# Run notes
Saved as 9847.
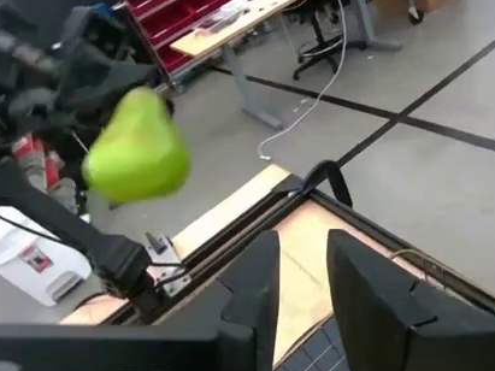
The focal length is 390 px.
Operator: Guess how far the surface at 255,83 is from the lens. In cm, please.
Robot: Roughly 366 cm.
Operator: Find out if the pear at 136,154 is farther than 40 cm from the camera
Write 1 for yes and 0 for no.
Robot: 0
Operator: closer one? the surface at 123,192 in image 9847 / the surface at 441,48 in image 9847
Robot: The surface at 123,192 in image 9847.
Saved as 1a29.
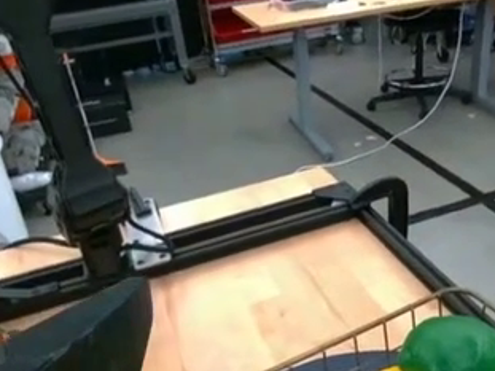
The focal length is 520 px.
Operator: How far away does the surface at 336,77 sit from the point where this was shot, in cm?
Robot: Roughly 404 cm.
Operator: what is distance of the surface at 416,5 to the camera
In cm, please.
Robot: Roughly 256 cm.
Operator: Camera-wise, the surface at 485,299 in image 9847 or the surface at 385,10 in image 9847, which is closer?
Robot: The surface at 485,299 in image 9847.
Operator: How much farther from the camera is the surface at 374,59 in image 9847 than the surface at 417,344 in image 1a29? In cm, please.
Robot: 261 cm.
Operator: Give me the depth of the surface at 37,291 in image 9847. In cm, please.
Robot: Roughly 230 cm.
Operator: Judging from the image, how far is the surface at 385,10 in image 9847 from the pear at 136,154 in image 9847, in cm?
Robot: Roughly 372 cm.
